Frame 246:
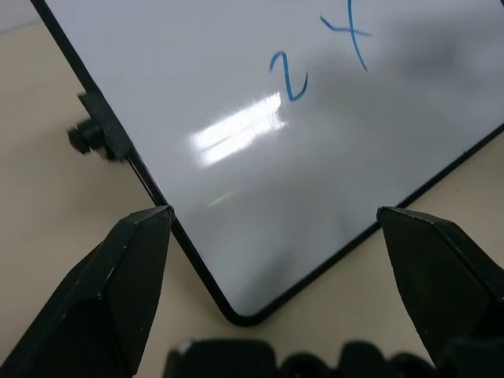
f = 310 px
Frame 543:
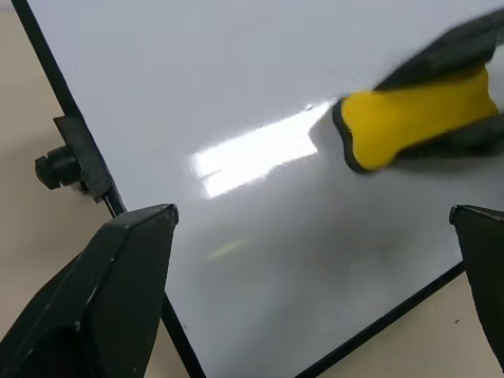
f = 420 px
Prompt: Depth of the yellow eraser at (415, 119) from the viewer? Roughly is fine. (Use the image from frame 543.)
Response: 164 mm.

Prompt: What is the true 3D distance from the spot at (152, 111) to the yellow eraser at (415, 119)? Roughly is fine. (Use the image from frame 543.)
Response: 103 mm.

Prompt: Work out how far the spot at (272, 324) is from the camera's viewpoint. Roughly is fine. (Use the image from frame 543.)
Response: 156 mm.

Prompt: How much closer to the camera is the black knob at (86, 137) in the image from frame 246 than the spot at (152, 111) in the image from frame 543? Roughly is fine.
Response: 29 mm.

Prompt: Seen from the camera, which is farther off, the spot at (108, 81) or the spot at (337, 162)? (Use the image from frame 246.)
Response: The spot at (337, 162).

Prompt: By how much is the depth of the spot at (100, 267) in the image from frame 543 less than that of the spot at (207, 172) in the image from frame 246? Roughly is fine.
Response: 80 mm.

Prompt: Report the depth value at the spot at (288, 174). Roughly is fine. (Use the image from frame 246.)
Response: 160 mm.

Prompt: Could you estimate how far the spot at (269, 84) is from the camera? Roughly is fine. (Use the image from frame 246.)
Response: 162 mm.

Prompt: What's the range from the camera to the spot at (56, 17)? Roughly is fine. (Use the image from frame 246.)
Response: 138 mm.

